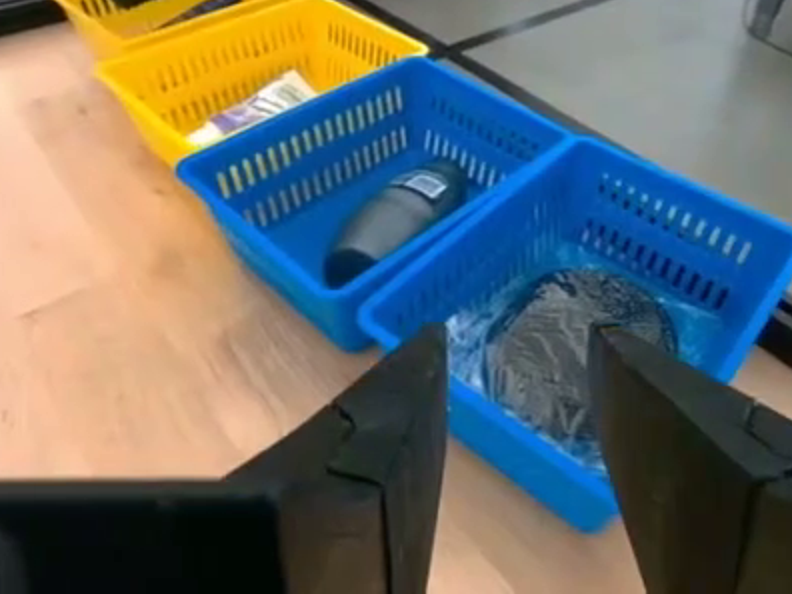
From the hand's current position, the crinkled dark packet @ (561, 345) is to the right.
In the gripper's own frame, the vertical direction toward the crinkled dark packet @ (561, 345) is down.
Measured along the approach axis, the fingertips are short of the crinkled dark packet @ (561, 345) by 6.1 inches.
